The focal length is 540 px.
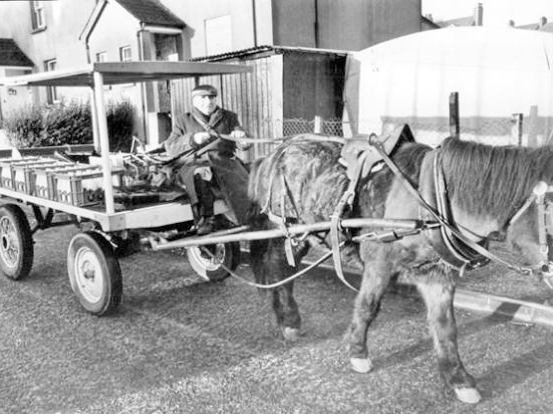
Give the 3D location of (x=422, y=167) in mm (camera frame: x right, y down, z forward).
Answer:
(916, -246, 3366)

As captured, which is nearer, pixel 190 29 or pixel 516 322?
pixel 516 322

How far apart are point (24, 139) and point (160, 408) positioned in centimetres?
1438

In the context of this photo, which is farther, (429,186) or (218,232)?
(218,232)

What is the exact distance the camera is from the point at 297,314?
14.3 feet

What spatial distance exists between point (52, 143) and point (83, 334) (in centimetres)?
1250

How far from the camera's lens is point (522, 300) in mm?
4779

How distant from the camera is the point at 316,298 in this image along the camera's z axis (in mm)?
5231

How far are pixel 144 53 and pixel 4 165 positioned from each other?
468 inches

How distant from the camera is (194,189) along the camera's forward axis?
15.3 feet

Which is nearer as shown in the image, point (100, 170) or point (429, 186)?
point (429, 186)

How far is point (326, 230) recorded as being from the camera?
12.7 ft

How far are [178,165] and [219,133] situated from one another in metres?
0.51

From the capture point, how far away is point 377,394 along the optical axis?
342 cm

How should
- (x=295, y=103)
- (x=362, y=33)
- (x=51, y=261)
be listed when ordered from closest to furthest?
1. (x=51, y=261)
2. (x=295, y=103)
3. (x=362, y=33)

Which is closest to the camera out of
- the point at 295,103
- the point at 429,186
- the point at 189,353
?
the point at 429,186

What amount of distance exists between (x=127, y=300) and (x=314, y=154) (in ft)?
8.19

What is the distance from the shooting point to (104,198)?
16.2 feet

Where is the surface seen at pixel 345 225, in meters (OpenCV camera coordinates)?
(0.45, 0.12, 3.52)

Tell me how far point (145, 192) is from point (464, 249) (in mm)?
2973

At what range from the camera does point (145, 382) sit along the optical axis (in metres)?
3.64

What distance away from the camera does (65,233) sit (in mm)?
8581

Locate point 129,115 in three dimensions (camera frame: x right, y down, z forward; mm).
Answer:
(-4732, -2926, 17377)
